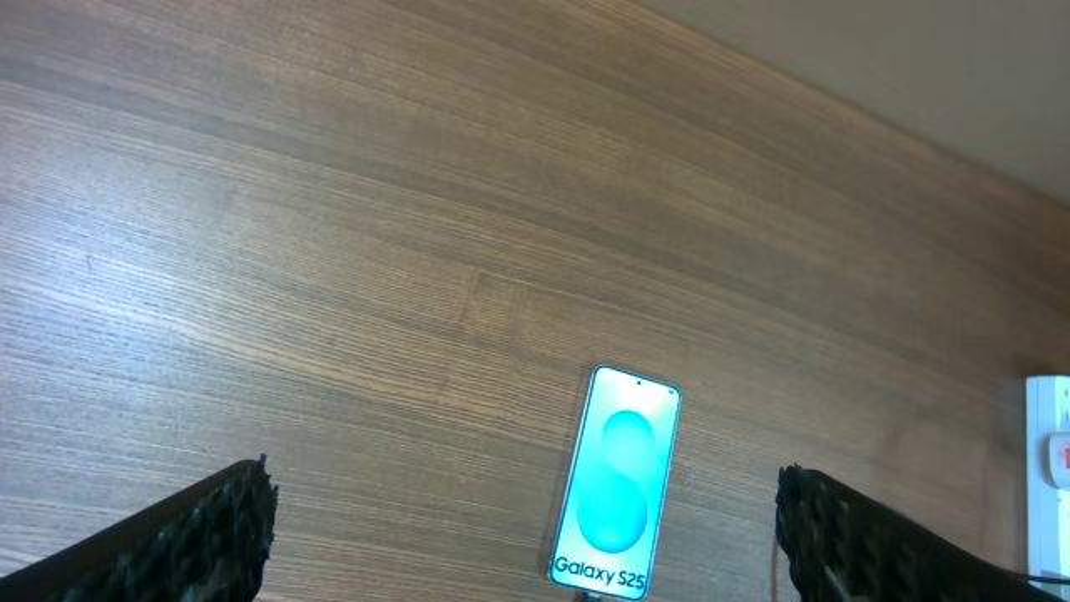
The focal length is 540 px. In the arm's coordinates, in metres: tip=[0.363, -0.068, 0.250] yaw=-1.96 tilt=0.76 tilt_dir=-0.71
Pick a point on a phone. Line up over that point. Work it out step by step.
Phone: at (626, 442)
Where the gripper would land: (414, 456)
Offset right in the picture: about 0.144 m
Offset up in the picture: about 0.010 m
Picture right, in the arm's axes = (cos(yaw), sin(yaw)) = (cos(-1.96), sin(-1.96)) = (-0.379, -0.925)
Picture up, in the arm's axes = (-sin(yaw), cos(yaw)) = (0.925, -0.379)
Move = offset right * picture right + offset up * picture up = 0.144 * (-0.379, -0.925) + 0.010 * (0.925, -0.379) = (-0.045, -0.137) m
Target = tip + move = (0.363, -0.068) + (-0.045, -0.137) = (0.318, -0.205) m
Length of the move = sqrt((-0.045)^2 + (-0.137)^2) = 0.144 m
Lined up already (within 0.02 m)? 0.144 >= 0.02, so no
